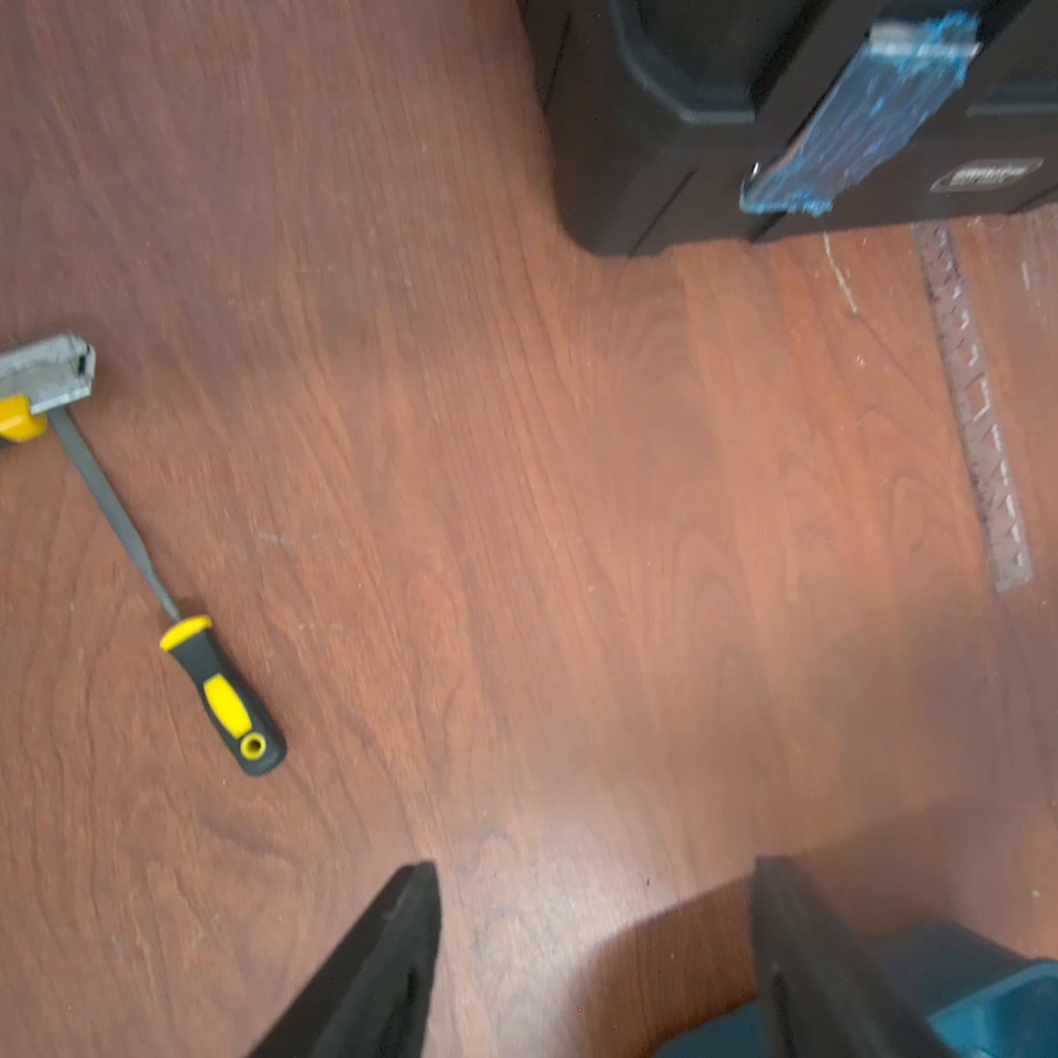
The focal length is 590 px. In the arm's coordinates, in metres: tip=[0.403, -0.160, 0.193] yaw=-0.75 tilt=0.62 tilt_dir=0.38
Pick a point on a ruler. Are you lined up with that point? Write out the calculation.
Ruler: pixel (940, 266)
Where the gripper would land if lowered straight down: (485, 689)
Gap right in the picture ≈ 0.263 m
Gap up in the picture ≈ 0.222 m
Picture right, in the arm's axes = (cos(yaw), sin(yaw)) = (cos(-0.75), sin(-0.75)) = (0.732, -0.682)
Picture up, in the arm's axes = (-sin(yaw), cos(yaw)) = (0.682, 0.732)
Move = gap right × picture right + gap up × picture up = 0.263 × (0.732, -0.682) + 0.222 × (0.682, 0.732) = (0.344, -0.017) m
Goal = tip + move = (0.403, -0.160) + (0.344, -0.017) = (0.747, -0.177) m
Length of the move = √(0.344² + (-0.017)²) = 0.344 m
Lined up (within 0.02 m)? 0.344 ≥ 0.02, so no
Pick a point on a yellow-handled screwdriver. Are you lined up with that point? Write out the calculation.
Yellow-handled screwdriver: pixel (240, 718)
Where the gripper would land if lowered straight down: (485, 689)
Gap right in the picture ≈ -0.093 m
Gap up in the picture ≈ -0.003 m
Picture right, in the arm's axes = (cos(yaw), sin(yaw)) = (cos(-0.75), sin(-0.75)) = (0.732, -0.682)
Picture up, in the arm's axes = (-sin(yaw), cos(yaw)) = (0.682, 0.732)
Move = gap right × picture right + gap up × picture up = -0.093 × (0.732, -0.682) + (-0.003) × (0.682, 0.732) = (-0.070, 0.061) m
Goal = tip + move = (0.403, -0.160) + (-0.070, 0.061) = (0.333, -0.099) m
Length of the move = √((-0.070)² + 0.061²) = 0.093 m
Lined up (within 0.02 m)? 0.093 ≥ 0.02, so no
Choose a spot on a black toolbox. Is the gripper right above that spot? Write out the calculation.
Black toolbox: pixel (681, 90)
Where the gripper would land if lowered straight down: (485, 689)
Gap right in the picture ≈ 0.044 m
Gap up in the picture ≈ 0.186 m
Picture right, in the arm's axes = (cos(yaw), sin(yaw)) = (cos(-0.75), sin(-0.75)) = (0.732, -0.682)
Picture up, in the arm's axes = (-sin(yaw), cos(yaw)) = (0.682, 0.732)
Move = gap right × picture right + gap up × picture up = 0.044 × (0.732, -0.682) + 0.186 × (0.682, 0.732) = (0.159, 0.106) m
Goal = tip + move = (0.403, -0.160) + (0.159, 0.106) = (0.562, -0.054) m
Length of the move = √(0.159² + 0.106²) = 0.191 m
Lined up (within 0.02 m)? 0.191 ≥ 0.02, so no
